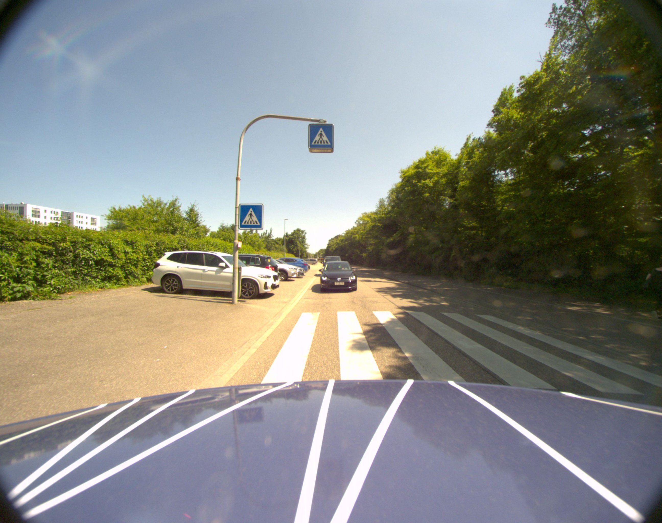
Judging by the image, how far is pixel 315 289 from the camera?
506 inches

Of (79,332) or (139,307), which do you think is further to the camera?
(139,307)

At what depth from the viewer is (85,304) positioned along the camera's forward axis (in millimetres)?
6817

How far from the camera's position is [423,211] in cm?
2298

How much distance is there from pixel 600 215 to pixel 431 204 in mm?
12608

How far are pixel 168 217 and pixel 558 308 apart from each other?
20162mm

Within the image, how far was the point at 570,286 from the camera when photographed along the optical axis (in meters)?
10.5

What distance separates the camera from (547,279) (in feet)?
38.1

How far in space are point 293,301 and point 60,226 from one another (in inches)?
300

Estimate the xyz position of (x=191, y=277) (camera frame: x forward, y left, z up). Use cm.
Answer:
(845, 512, -48)

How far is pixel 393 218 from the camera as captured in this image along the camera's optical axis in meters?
26.1

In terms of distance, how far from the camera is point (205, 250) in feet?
49.8

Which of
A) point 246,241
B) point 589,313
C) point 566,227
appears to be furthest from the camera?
point 246,241

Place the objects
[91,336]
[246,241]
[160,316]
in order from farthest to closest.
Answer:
1. [246,241]
2. [160,316]
3. [91,336]

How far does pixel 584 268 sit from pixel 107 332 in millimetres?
17131

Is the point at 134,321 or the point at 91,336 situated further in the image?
the point at 134,321

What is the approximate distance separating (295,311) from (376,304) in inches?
120

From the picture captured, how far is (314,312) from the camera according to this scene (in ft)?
24.0

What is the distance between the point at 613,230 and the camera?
8677 millimetres

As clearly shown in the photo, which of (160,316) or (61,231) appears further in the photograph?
(61,231)

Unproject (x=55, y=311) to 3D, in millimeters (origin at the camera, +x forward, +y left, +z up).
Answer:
(5961, 7094, -1207)

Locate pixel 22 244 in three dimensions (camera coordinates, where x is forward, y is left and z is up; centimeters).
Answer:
(637, 848, 55)

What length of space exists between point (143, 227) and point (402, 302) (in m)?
15.4
